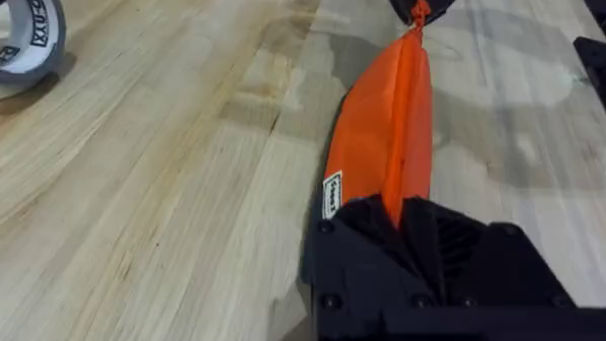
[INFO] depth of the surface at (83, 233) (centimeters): 25.1
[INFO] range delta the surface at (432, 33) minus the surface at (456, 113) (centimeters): 10.1
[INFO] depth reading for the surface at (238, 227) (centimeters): 27.2
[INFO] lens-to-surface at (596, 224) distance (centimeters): 33.3
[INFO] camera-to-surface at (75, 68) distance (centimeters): 35.0
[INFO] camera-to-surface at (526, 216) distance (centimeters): 32.5
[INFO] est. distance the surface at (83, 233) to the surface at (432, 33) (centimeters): 46.9
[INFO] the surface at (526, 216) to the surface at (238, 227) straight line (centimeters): 25.1
